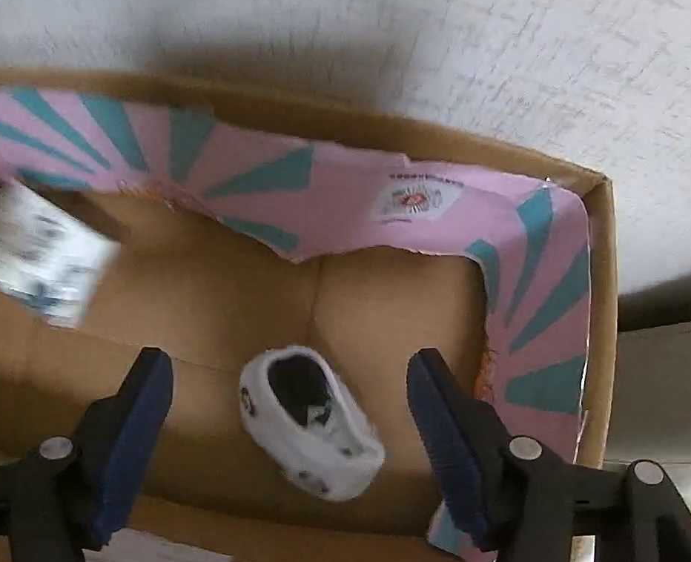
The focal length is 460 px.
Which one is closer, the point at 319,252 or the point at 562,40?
the point at 562,40

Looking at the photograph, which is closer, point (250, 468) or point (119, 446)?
point (119, 446)

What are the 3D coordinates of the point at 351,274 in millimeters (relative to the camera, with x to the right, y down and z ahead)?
(3, -3, 194)

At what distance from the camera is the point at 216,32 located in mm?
111

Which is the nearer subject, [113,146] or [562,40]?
[562,40]

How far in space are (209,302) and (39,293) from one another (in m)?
0.074

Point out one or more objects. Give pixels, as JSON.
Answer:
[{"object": "white slipper-like sock", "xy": [313, 425]}]

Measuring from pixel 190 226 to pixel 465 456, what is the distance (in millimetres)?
151

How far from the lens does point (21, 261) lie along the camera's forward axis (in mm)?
160

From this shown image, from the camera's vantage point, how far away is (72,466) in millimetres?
66

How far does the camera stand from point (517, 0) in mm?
90

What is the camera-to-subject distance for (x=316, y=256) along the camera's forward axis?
19.2 cm

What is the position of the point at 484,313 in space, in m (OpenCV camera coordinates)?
(0.062, 0.015, 0.196)

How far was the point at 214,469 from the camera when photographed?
174mm

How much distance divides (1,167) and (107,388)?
0.117 meters

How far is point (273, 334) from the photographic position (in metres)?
0.186

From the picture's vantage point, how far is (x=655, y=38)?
88 mm

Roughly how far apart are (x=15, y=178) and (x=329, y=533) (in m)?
0.216
